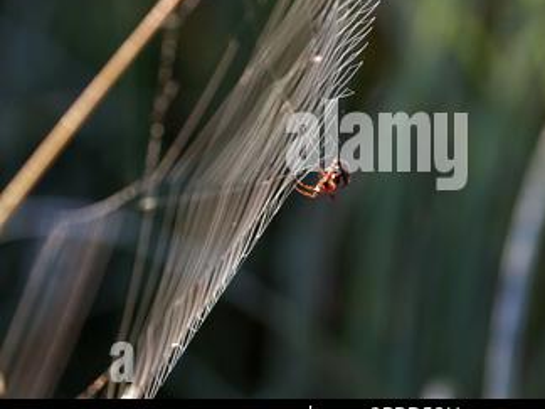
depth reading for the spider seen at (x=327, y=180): 38.4 cm
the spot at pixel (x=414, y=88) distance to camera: 50.2 cm
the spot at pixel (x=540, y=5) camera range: 50.5 cm
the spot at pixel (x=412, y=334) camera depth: 50.5 cm
